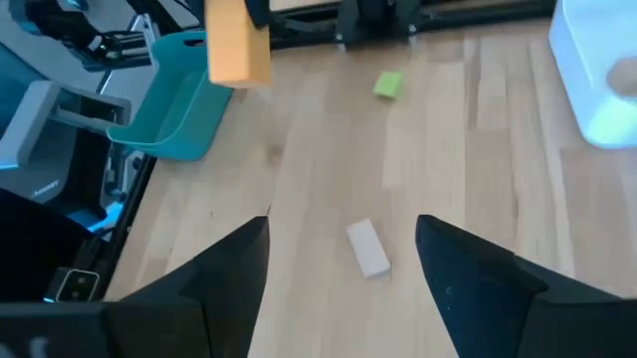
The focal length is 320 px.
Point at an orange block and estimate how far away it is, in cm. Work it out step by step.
Pixel: (237, 45)
Edges: (207, 44), (269, 44)
Apparent span = 269 - 207 = 62 px
Real span: about 4.1 cm
Depth = focal length * real span / apparent span = 320 * 4.1 / 62 = 21.2 cm
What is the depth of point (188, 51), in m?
0.548
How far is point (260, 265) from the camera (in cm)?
8.6
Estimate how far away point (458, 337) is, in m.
0.083
